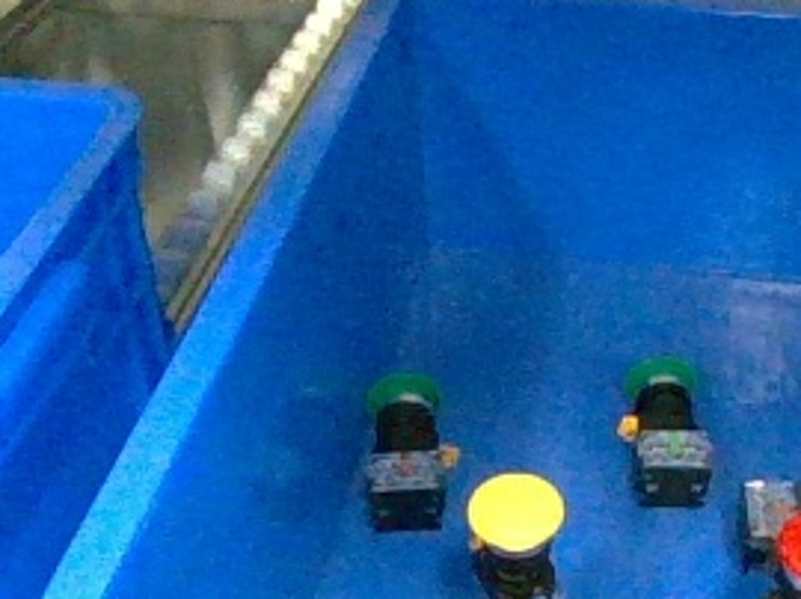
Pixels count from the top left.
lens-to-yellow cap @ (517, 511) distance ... 0.498 meters
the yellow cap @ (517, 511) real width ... 0.041 meters
